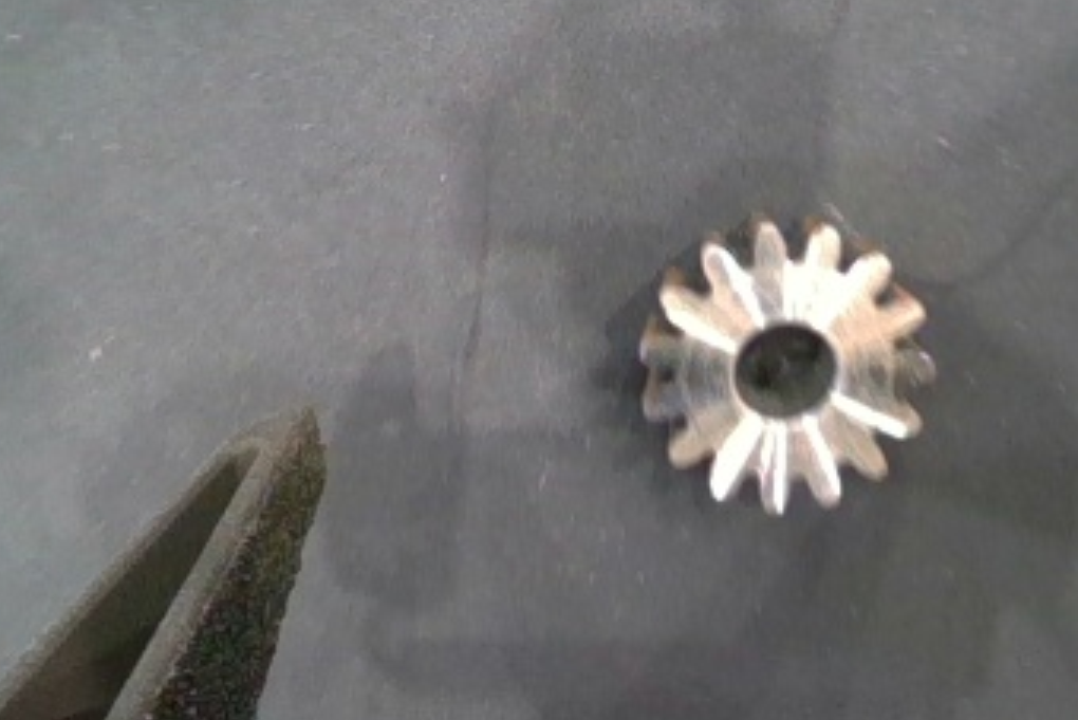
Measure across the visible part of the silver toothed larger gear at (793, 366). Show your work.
Real span ≈ 4.0 cm
Endpoints: (649, 375), (927, 358)
Span in the image = sqrt((927 - 649)^2 + (375 - 358)^2) = 279 px
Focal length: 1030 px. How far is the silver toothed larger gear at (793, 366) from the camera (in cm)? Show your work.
Distance = focal length * real span / span in the image = 1030 * 4.0 / 279 = 14.8 cm
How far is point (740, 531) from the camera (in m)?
0.184
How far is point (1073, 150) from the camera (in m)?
0.160
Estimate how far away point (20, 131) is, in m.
0.170
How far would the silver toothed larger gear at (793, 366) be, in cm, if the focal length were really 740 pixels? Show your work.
Distance = focal length * real span / span in the image = 740 * 4.0 / 279 = 10.6 cm
